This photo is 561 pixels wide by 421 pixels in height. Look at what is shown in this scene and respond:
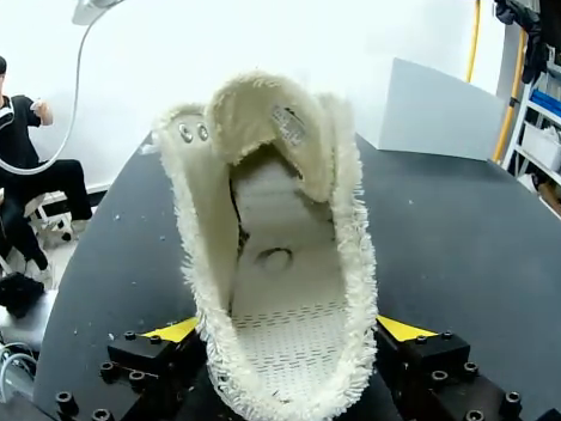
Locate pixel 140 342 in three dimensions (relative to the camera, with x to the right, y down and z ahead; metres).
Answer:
(-0.049, 0.044, 0.068)

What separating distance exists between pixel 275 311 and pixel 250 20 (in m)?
1.550

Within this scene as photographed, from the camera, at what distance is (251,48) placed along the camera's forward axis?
1253 millimetres

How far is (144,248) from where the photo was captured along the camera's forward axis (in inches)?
6.61

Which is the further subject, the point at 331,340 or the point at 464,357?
the point at 331,340

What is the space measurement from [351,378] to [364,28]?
1.745 metres

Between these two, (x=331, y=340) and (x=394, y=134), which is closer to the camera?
(x=331, y=340)

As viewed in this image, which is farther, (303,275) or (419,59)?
(419,59)

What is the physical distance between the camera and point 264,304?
0.123 m

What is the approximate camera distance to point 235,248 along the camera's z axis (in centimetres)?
14.7

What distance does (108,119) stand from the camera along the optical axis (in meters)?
1.303

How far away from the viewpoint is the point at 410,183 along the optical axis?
10.44 inches

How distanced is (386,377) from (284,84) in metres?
0.130

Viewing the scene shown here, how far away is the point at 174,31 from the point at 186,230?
5.139 ft

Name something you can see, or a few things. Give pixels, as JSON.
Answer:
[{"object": "tongue", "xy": [267, 116]}]

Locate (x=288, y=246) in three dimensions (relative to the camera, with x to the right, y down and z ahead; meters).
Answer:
(0.005, 0.023, 0.155)

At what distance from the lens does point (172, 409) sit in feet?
0.200

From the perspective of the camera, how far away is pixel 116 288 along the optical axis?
0.136 meters
